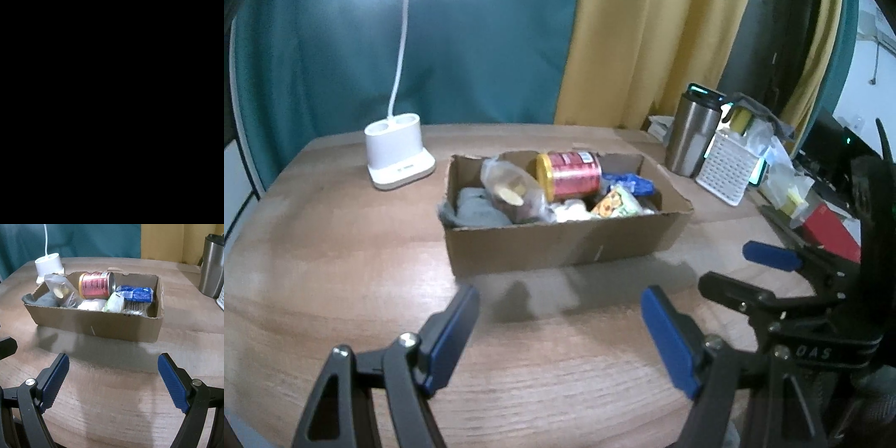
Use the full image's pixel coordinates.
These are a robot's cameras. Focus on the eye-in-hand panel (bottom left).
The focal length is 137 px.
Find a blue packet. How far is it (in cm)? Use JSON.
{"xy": [136, 294], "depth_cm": 23.8}
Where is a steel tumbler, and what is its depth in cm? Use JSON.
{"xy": [216, 269], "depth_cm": 25.0}
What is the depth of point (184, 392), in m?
0.06
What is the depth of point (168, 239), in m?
0.41
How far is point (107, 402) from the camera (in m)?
0.17
